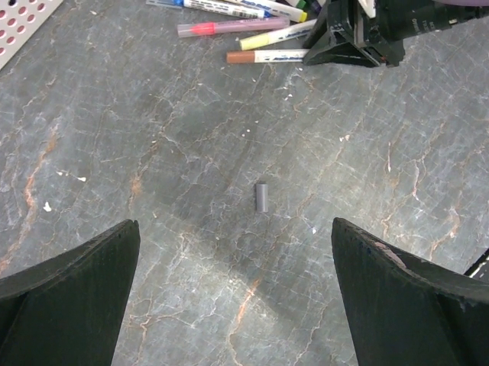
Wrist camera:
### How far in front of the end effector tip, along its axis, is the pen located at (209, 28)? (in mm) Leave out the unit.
265

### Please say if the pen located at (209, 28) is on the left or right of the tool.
left

